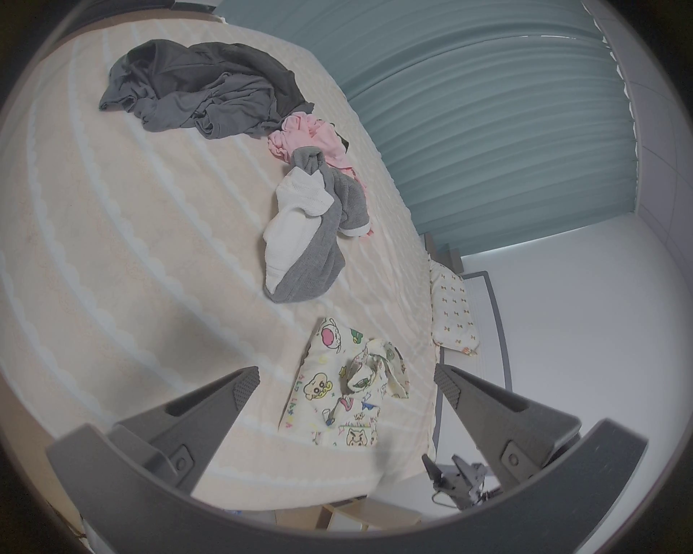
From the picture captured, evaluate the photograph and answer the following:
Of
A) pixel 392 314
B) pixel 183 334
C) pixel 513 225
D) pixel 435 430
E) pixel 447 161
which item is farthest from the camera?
pixel 513 225

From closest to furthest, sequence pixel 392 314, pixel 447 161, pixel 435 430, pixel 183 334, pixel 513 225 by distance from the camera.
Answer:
pixel 183 334 < pixel 392 314 < pixel 435 430 < pixel 447 161 < pixel 513 225

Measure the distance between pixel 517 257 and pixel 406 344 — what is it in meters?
1.512

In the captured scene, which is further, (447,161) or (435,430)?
(447,161)

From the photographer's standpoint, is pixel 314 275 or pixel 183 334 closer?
pixel 183 334

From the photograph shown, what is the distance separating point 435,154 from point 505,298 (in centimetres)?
119.3

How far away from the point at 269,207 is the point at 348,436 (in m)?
0.447

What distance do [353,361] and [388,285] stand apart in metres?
0.333

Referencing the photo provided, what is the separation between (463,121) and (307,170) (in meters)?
1.372

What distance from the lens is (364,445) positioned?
0.294m

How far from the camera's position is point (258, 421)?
7.63 inches

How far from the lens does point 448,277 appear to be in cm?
128.1

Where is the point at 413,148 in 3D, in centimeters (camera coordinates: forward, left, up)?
(114.9, -49.3, 93.9)

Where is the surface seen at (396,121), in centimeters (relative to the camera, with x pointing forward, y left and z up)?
(104.5, -35.4, 108.3)

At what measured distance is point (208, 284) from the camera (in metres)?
0.194

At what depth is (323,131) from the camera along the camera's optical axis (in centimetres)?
33.7

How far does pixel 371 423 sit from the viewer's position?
0.344 meters

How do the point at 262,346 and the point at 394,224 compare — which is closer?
the point at 262,346

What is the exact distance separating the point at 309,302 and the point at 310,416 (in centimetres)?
18.5

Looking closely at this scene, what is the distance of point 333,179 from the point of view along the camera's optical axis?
12.89 inches

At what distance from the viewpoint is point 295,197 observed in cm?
26.1

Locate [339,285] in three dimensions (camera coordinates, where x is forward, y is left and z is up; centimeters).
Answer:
(40.0, 1.3, -1.8)

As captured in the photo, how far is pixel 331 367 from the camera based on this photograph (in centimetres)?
27.6
